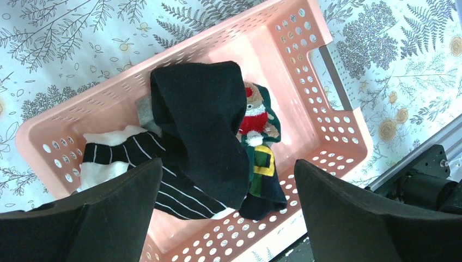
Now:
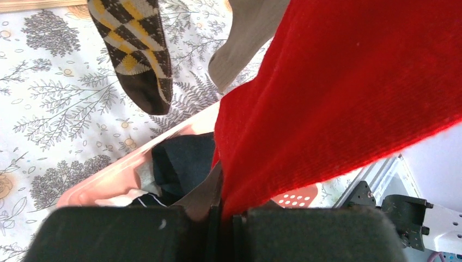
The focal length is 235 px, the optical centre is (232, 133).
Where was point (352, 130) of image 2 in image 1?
moved
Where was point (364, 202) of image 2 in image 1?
[431, 172]
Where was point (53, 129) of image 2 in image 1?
[38, 46]
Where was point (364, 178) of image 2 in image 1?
[441, 141]
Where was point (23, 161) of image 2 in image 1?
[10, 82]
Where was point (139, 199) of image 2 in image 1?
[134, 138]
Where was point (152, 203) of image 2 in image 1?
[148, 144]
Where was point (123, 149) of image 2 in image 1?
hidden
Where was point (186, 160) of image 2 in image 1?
[183, 96]
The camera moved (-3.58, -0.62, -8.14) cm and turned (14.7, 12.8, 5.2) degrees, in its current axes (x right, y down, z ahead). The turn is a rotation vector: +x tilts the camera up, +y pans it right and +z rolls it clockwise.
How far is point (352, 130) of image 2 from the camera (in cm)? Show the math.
Same point in image 1: it moved, so can't triangulate
Estimated depth ≈ 6.8 cm
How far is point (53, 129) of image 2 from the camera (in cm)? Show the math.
Same point in image 1: (38, 46)
Lens distortion: small
Corrected for the turn = (38, 46) rotated by (-14.7, -12.8, -5.2) degrees = (-62, 120)
Disparity in x = -62 − 53 = -115 px
Pixels from centre = -62 − 232 = -294 px
Depth = (focal length × move right − pixels from centre × move ahead) / disparity = (235 × (-3.58) − (-294) × (-8.14)) / (-115) = (-841.3 − 2393.16) / (-115) = -3234.46 / (-115) = 28.1 cm
